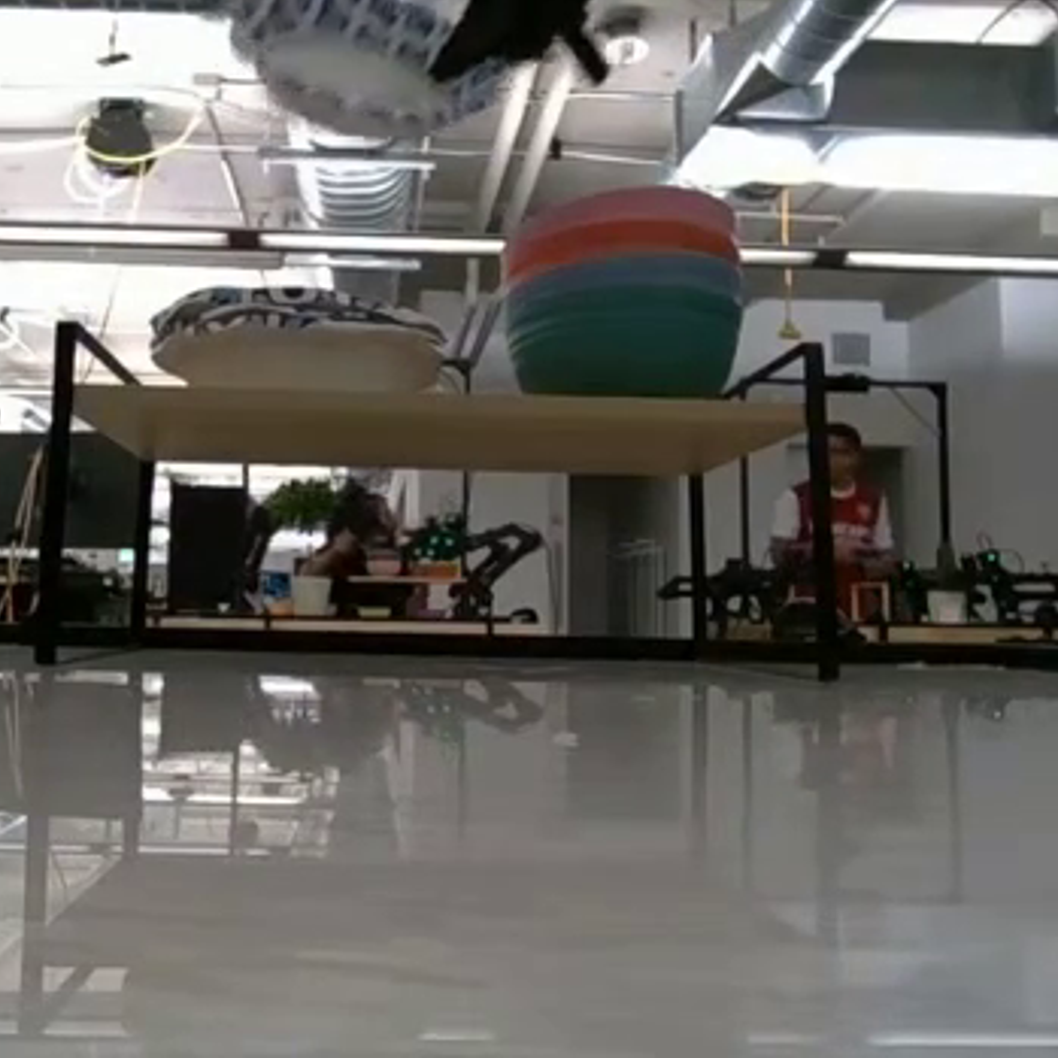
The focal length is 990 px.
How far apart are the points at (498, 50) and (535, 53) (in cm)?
2.4
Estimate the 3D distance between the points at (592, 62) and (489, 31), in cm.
8.9
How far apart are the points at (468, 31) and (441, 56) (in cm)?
2.6
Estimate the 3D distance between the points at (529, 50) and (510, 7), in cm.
4.5
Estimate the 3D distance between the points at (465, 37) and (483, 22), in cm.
1.7
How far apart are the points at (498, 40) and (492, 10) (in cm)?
1.9
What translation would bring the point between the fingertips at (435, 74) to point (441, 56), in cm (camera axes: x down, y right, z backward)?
-0.7, 0.4, 1.1
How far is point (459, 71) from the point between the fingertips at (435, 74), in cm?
1.8
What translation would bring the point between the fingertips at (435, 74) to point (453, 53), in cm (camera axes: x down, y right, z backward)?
-0.5, 1.1, 2.0
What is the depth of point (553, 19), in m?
0.666
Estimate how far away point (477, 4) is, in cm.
65.0
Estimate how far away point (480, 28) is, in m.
0.643
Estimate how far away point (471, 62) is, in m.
0.670
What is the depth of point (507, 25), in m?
0.633
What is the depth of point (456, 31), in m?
0.660
